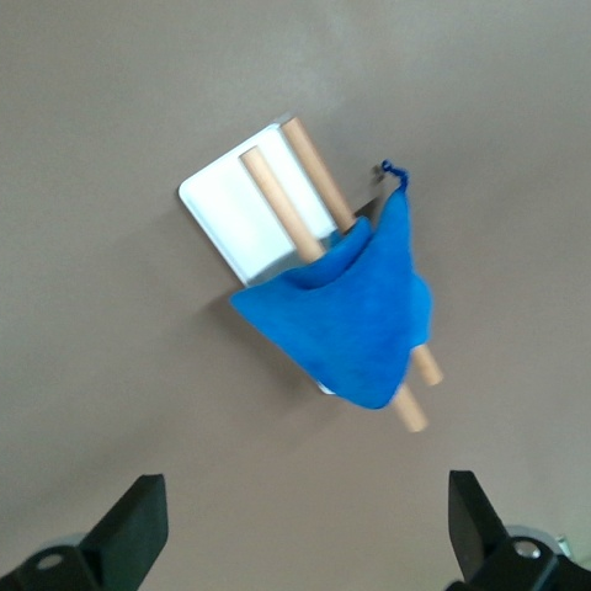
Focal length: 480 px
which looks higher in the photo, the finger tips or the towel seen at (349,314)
the towel seen at (349,314)
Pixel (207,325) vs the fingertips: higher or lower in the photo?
higher
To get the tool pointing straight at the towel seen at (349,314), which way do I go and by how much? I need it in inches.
right by 0.6 in, then up by 1.6 in
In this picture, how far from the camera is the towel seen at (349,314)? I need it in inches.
12.3 in
